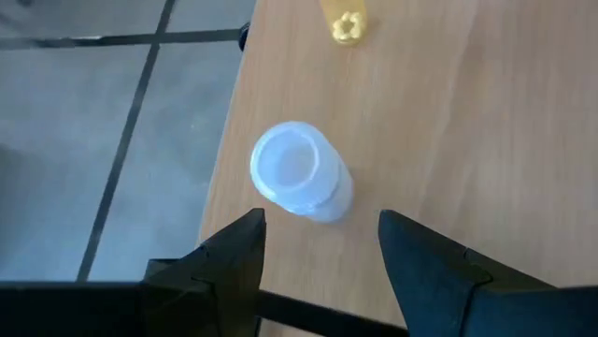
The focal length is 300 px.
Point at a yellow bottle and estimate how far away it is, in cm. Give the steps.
Position in the image: (349, 19)
Edges: (327, 22), (366, 22)
Size in the image = 366 - 327 = 39 px
True size ≈ 2.2 cm
Distance = focal length · true size / size in the image = 300 · 2.2 / 39 = 16.9 cm
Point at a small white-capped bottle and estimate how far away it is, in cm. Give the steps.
Position in the image: (300, 172)
Edges: (275, 202), (331, 146)
Size in the image = √((331 - 275)² + (202 - 146)²) = 79 px
True size ≈ 2.9 cm
Distance = focal length · true size / size in the image = 300 · 2.9 / 79 = 11.0 cm
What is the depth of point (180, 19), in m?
1.703
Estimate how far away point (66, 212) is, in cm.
163.8
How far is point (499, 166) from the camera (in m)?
0.135
